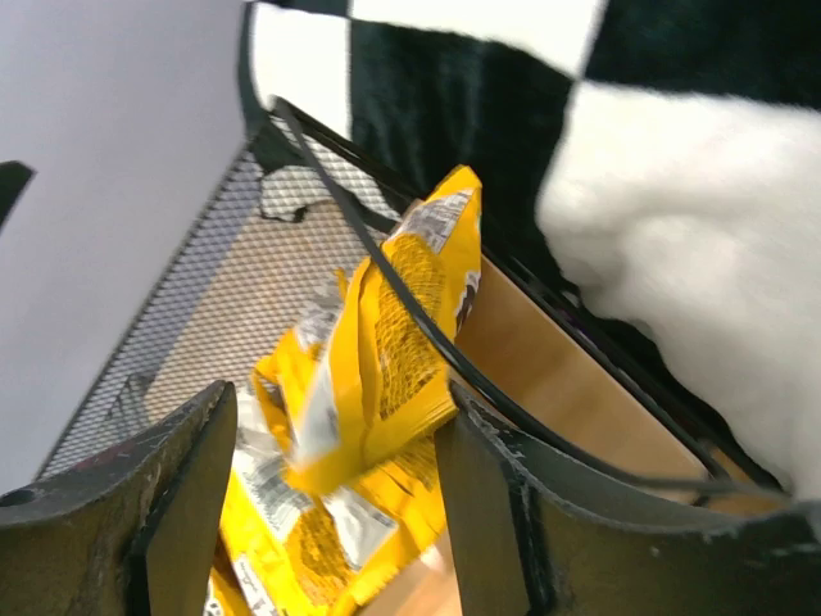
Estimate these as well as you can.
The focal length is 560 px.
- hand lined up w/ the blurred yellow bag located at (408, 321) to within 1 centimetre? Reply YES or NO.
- NO
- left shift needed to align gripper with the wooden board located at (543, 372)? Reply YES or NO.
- NO
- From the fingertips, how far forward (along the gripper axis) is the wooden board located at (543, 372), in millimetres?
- 25 millimetres
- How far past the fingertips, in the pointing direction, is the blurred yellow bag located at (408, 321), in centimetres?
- 1.8 centimetres
